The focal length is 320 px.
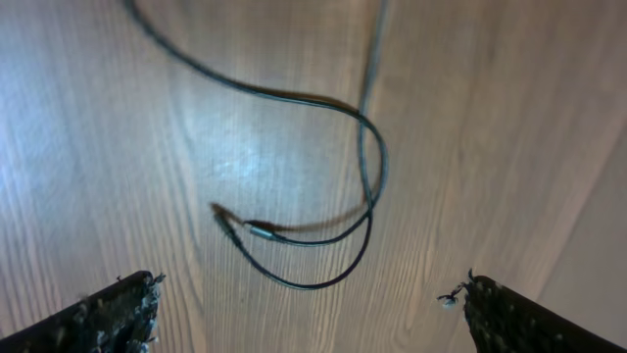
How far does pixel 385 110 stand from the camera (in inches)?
12.05

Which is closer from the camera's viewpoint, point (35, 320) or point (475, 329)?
point (475, 329)

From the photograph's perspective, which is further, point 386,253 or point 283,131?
point 386,253

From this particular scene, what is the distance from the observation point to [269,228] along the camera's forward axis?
32.0 centimetres

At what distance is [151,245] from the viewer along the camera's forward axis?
29.0cm

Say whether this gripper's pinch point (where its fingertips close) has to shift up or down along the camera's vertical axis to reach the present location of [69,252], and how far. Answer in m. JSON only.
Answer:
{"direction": "down", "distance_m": 0.031}

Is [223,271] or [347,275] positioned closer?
[223,271]

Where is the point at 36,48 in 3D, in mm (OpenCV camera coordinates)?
(-184, -85, 209)

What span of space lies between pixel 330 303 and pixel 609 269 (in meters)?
0.404

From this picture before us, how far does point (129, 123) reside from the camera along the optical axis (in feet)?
0.799

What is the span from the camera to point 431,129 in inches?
13.05

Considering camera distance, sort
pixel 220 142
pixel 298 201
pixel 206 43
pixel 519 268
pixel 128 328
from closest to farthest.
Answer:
pixel 128 328
pixel 206 43
pixel 220 142
pixel 298 201
pixel 519 268

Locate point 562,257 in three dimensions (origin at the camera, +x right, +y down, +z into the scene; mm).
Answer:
(397, 128, 503)

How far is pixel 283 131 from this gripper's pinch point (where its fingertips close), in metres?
0.204

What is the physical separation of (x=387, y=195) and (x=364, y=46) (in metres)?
0.157

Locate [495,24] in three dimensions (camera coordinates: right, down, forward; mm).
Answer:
(173, -147, 303)

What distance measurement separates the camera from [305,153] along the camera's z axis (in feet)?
0.978

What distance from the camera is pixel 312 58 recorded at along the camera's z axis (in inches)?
10.44

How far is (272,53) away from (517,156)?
1.048ft

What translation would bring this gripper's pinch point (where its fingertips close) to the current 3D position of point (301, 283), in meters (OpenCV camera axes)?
(-0.014, 0.088, 0.269)

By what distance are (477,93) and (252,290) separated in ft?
1.046

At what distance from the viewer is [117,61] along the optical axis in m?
0.226

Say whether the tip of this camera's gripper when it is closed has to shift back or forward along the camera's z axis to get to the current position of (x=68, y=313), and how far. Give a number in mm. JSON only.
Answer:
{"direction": "back", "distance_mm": 30}

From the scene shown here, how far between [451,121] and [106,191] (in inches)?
13.04

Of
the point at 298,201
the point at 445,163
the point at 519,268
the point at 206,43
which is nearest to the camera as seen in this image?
the point at 206,43

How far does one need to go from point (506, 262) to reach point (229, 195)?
0.417 meters

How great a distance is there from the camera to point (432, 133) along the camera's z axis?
33.3 centimetres
